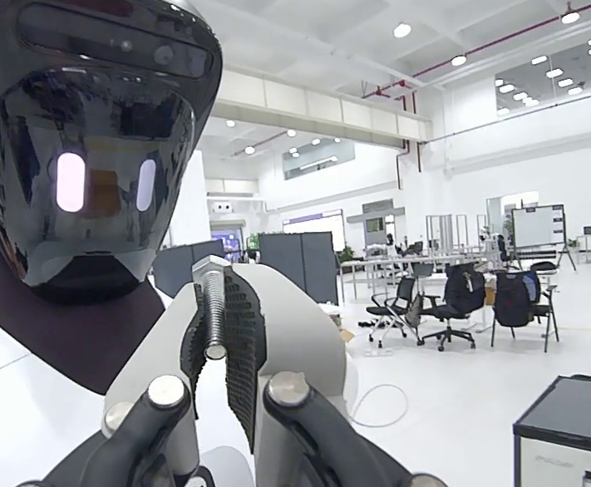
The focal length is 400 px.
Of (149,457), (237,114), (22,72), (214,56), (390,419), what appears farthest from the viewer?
(237,114)

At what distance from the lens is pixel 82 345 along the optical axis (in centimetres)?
27.1

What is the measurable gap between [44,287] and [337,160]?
7.125m

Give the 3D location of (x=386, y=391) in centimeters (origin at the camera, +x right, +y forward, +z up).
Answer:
(77.2, 345.2, -129.7)

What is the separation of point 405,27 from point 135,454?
665.2 centimetres

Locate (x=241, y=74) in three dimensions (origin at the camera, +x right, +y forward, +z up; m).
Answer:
(-0.831, 5.959, 2.421)

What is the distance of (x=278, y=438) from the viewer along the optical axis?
81mm

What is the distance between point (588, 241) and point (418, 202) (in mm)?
2658

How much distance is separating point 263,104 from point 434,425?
488.0 cm

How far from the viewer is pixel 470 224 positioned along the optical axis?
283.51 inches

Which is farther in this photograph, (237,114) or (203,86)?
(237,114)

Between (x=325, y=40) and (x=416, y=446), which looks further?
(x=325, y=40)

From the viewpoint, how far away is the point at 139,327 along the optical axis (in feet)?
1.018

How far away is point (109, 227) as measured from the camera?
284mm

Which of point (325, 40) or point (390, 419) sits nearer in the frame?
point (390, 419)

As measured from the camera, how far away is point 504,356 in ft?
13.123

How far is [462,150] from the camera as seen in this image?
778.9 centimetres

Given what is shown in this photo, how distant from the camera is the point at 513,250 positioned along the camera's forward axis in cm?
577.1

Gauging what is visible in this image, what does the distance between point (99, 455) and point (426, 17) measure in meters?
6.575

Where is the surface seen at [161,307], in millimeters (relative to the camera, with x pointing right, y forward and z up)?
(-125, 351, -59)

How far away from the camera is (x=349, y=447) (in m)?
0.073

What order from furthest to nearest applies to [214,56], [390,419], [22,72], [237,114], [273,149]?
[273,149]
[237,114]
[390,419]
[214,56]
[22,72]

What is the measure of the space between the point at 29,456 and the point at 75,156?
18.7 cm
